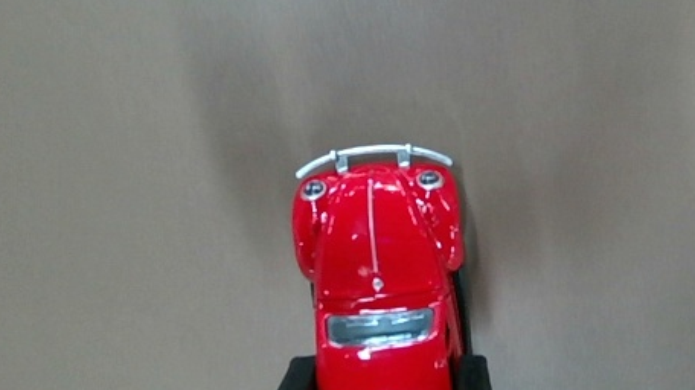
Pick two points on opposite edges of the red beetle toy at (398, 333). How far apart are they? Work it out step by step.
True size ≈ 3.9 cm
Endpoints: (316, 337), (464, 331)
Apparent size = √((464 - 316)² + (337 - 331)²) = 148 px
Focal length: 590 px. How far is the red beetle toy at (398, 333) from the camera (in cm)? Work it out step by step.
Depth = focal length · true size / apparent size = 590 · 3.9 / 148 = 15.5 cm
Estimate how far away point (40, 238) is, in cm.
18.0
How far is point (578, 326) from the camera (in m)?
0.179
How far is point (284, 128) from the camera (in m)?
0.173
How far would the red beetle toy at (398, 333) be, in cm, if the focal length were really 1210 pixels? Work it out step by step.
Depth = focal length · true size / apparent size = 1210 · 3.9 / 148 = 31.9 cm
